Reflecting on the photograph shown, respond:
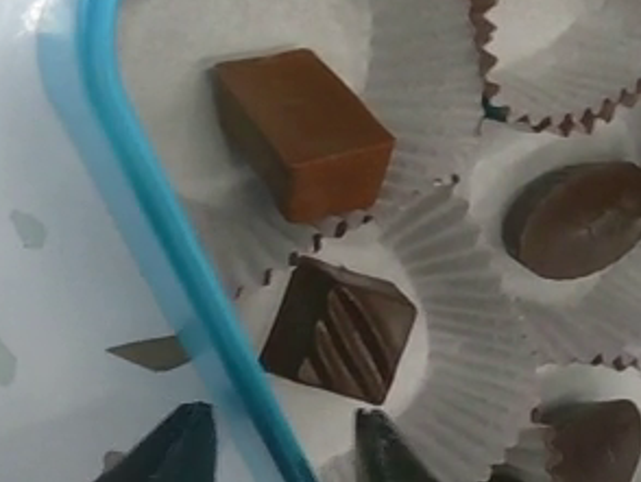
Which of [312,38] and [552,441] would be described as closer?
[312,38]

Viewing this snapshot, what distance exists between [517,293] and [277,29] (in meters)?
0.086

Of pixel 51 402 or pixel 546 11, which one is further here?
pixel 546 11

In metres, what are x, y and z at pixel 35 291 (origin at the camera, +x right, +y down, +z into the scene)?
(-0.055, 0.010, 0.165)

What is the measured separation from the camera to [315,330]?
17.6 centimetres

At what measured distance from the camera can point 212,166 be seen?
0.170 meters

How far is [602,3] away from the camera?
0.660ft

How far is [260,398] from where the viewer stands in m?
0.137

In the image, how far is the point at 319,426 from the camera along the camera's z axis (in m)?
0.185

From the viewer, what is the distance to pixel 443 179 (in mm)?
177

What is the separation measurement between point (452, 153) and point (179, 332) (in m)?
0.068

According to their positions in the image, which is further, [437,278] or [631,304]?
[631,304]

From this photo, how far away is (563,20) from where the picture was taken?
0.200 meters

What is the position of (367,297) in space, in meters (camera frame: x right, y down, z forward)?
(0.010, 0.012, 0.178)

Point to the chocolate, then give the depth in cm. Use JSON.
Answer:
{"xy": [304, 136], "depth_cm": 14.9}

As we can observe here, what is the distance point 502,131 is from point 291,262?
2.30 inches

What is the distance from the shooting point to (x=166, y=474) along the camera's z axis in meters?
0.105

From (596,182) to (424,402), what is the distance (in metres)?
0.063
